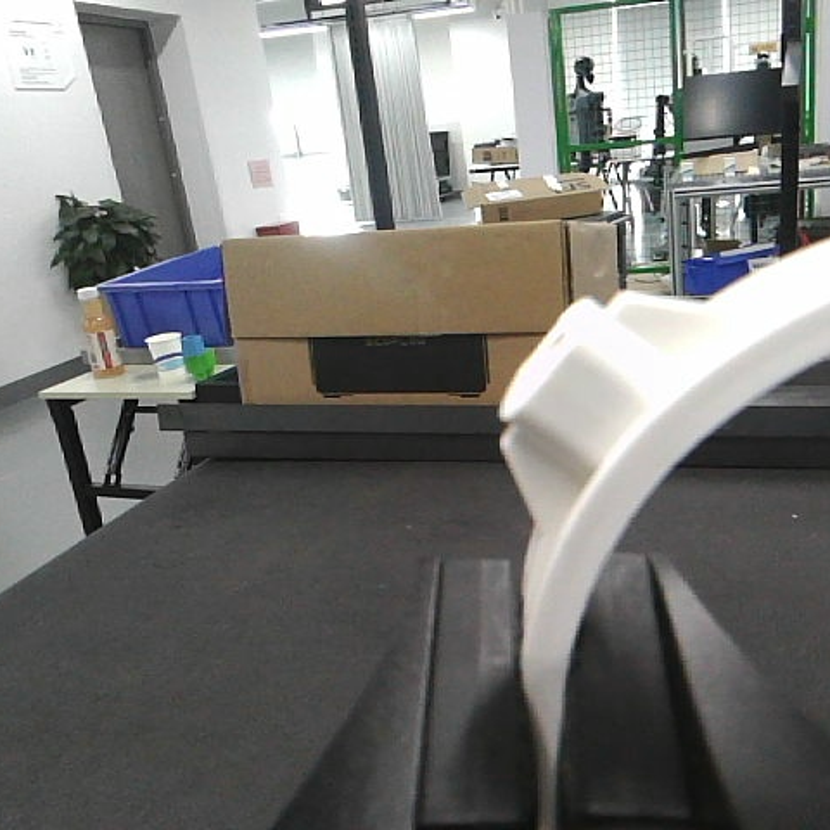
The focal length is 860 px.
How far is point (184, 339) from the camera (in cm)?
171.2
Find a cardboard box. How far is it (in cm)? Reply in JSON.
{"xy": [379, 315], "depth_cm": 104.8}
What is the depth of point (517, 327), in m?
1.009
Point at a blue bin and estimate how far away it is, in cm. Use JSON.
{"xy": [175, 294], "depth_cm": 175.7}
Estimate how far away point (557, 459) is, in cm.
8.9
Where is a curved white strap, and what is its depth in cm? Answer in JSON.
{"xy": [630, 381], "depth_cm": 8.2}
